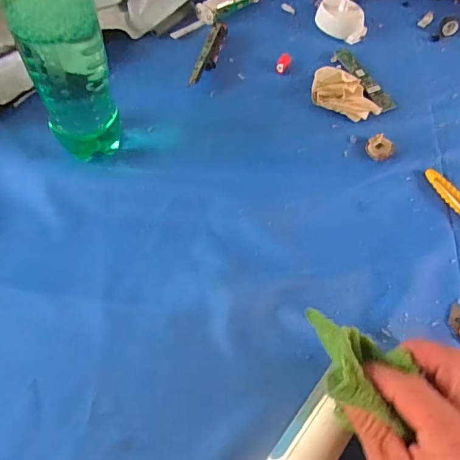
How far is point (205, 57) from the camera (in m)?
0.471
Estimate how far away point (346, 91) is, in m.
0.447
